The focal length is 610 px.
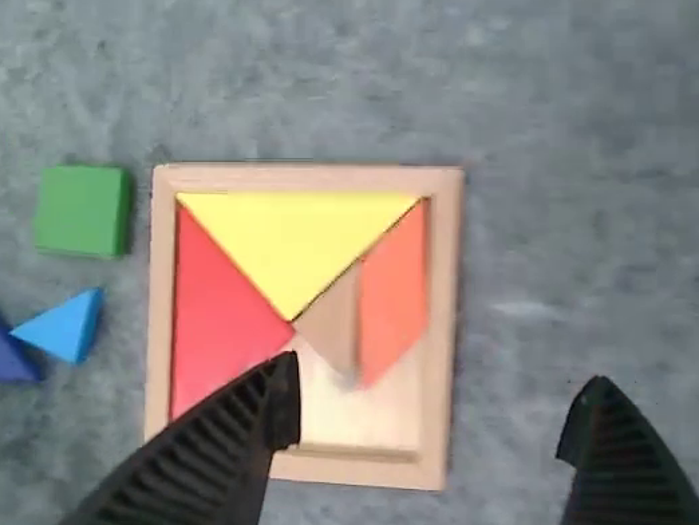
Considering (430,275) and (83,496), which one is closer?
(430,275)

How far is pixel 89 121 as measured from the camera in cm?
25.4

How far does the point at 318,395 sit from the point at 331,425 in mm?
13

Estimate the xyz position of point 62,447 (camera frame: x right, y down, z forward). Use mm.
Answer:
(-126, 81, 262)

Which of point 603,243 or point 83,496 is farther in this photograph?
point 83,496

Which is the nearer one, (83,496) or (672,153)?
(672,153)

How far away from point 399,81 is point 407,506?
0.547 feet

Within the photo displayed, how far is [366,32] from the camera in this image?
0.237m

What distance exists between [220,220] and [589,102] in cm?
14.7

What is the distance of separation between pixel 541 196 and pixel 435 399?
86mm

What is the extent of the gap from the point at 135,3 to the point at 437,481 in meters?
0.226

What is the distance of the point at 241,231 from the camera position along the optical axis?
243 millimetres

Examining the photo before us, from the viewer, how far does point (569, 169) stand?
22.9cm

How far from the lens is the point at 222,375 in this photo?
0.802 ft

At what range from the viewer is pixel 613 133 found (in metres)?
0.226

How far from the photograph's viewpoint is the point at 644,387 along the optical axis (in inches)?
8.99

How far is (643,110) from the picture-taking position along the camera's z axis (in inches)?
8.84

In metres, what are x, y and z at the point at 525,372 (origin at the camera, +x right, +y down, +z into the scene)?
(0.067, 0.042, 0.234)

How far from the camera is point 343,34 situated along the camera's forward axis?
238 millimetres

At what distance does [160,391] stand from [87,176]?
0.305 feet

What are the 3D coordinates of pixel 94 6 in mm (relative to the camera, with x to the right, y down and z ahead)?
(-107, -108, 254)
